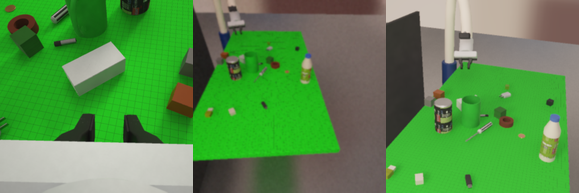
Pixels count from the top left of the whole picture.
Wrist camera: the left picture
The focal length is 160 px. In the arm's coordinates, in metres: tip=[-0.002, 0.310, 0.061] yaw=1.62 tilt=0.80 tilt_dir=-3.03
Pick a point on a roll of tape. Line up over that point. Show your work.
Roll of tape: pixel (22, 22)
Spot straight below the gripper: (113, 148)
Offset right in the picture ≈ -0.204 m
Offset up in the picture ≈ 0.263 m
Picture right, in the arm's axes = (cos(yaw), sin(yaw)) = (cos(1.62), sin(1.62)) = (-0.049, 0.999)
Picture up, in the arm's axes = (-sin(yaw), cos(yaw)) = (-0.999, -0.049)
Move = offset right · picture right + offset up · picture up = -0.204 · (-0.049, 0.999) + 0.263 · (-0.999, -0.049) = (-0.253, -0.217) m
Goal = tip + move = (-0.002, 0.310) + (-0.253, -0.217) = (-0.255, 0.093) m
Length of the move = √((-0.253)² + (-0.217)²) = 0.333 m
Lined up before moving (within 0.02 m)? 0.333 ≥ 0.02, so no
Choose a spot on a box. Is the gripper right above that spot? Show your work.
Box: pixel (95, 68)
Spot straight below the gripper: (113, 148)
Offset right in the picture ≈ -0.030 m
Offset up in the picture ≈ 0.121 m
Picture right, in the arm's axes = (cos(yaw), sin(yaw)) = (cos(1.62), sin(1.62)) = (-0.049, 0.999)
Picture up, in the arm's axes = (-sin(yaw), cos(yaw)) = (-0.999, -0.049)
Move = offset right · picture right + offset up · picture up = -0.030 · (-0.049, 0.999) + 0.121 · (-0.999, -0.049) = (-0.119, -0.036) m
Goal = tip + move = (-0.002, 0.310) + (-0.119, -0.036) = (-0.121, 0.274) m
Length of the move = √((-0.119)² + (-0.036)²) = 0.124 m
Lined up (within 0.02 m)? 0.124 ≥ 0.02, so no
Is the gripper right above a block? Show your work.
Block: pixel (185, 100)
Spot straight below the gripper: (113, 148)
Offset right in the picture ≈ 0.104 m
Offset up in the picture ≈ 0.065 m
Picture right, in the arm's axes = (cos(yaw), sin(yaw)) = (cos(1.62), sin(1.62)) = (-0.049, 0.999)
Picture up, in the arm's axes = (-sin(yaw), cos(yaw)) = (-0.999, -0.049)
Move = offset right · picture right + offset up · picture up = 0.104 · (-0.049, 0.999) + 0.065 · (-0.999, -0.049) = (-0.070, 0.101) m
Goal = tip + move = (-0.002, 0.310) + (-0.070, 0.101) = (-0.072, 0.411) m
Length of the move = √((-0.070)² + 0.101²) = 0.123 m
Lined up (within 0.02 m)? 0.123 ≥ 0.02, so no
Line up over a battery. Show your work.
Battery: pixel (65, 42)
Spot straight below the gripper: (113, 148)
Offset right in the picture ≈ -0.100 m
Offset up in the picture ≈ 0.204 m
Picture right, in the arm's axes = (cos(yaw), sin(yaw)) = (cos(1.62), sin(1.62)) = (-0.049, 0.999)
Picture up, in the arm's axes = (-sin(yaw), cos(yaw)) = (-0.999, -0.049)
Move = offset right · picture right + offset up · picture up = -0.100 · (-0.049, 0.999) + 0.204 · (-0.999, -0.049) = (-0.199, -0.110) m
Goal = tip + move = (-0.002, 0.310) + (-0.199, -0.110) = (-0.201, 0.200) m
Length of the move = √((-0.199)² + (-0.110)²) = 0.227 m
Lined up before moving (within 0.02 m)? 0.227 ≥ 0.02, so no
